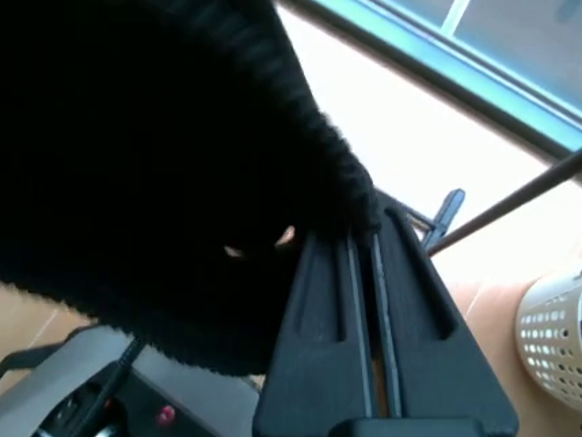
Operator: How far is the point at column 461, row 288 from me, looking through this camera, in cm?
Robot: 106 centimeters.
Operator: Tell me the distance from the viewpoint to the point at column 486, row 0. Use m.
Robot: The point at column 486, row 0 sits about 0.99 meters away.
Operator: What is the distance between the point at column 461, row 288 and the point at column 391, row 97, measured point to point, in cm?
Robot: That's roughly 55 centimeters.
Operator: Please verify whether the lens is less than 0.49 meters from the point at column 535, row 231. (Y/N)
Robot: N.
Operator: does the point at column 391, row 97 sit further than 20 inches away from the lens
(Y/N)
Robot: Y.
